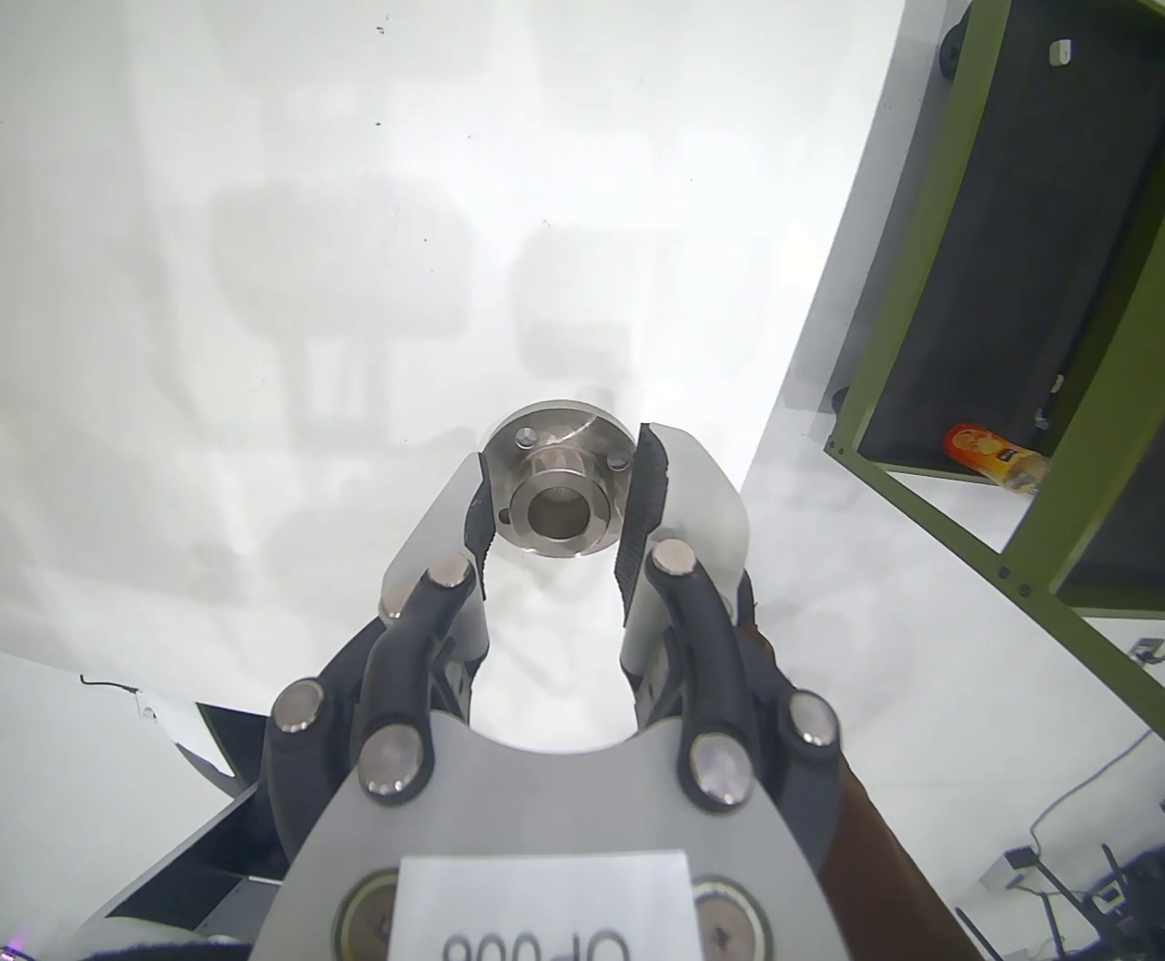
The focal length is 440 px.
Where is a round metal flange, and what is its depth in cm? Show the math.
Position in the image: (560, 459)
Endpoints: (544, 555), (565, 400)
Span in the image = sqrt((565 - 544)^2 + (555 - 400)^2) = 156 px
Actual span: about 4.6 cm
Distance from the camera = focal length * actual span / span in the image = 440 * 4.6 / 156 = 13.0 cm
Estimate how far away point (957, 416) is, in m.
0.63
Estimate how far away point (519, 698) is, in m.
0.20
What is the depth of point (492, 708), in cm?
20.1
